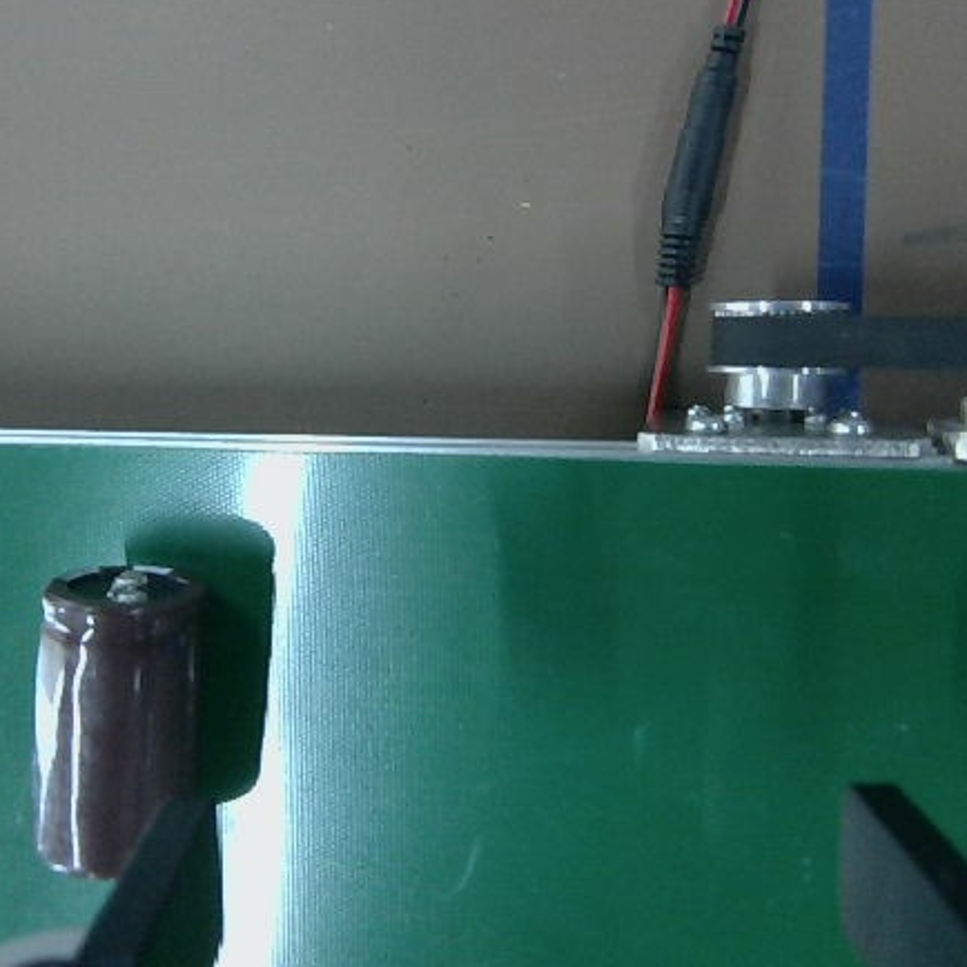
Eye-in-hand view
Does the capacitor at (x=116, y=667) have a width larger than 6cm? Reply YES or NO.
NO

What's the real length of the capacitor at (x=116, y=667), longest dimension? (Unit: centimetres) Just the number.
6.0

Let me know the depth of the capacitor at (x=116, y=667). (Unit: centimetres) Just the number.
19.4

